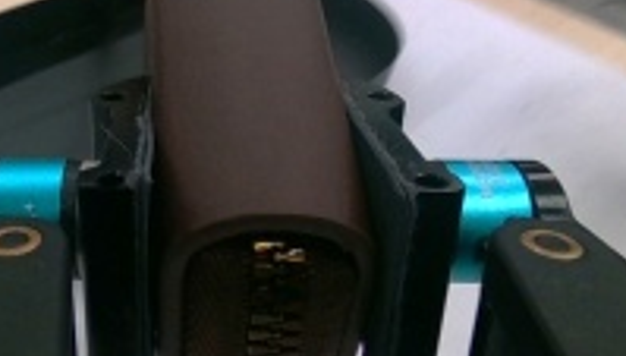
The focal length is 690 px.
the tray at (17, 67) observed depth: 33.5cm
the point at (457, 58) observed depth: 48.2cm
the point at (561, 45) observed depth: 54.5cm
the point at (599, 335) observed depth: 6.8cm
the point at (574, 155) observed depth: 42.7cm
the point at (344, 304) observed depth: 9.2cm
